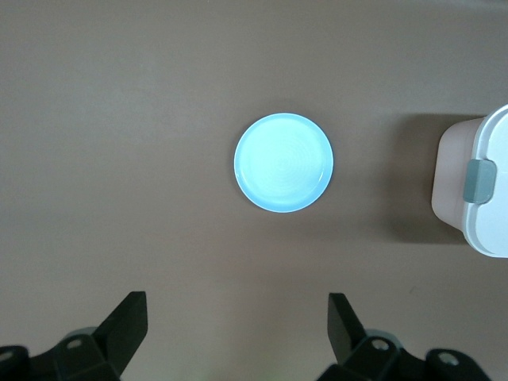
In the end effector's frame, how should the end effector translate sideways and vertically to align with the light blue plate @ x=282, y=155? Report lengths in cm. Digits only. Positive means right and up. (6.0, 9.8)
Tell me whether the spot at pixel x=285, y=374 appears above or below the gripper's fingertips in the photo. below
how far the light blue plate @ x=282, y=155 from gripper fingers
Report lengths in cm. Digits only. 44.8
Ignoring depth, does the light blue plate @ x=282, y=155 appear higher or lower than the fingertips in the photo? higher
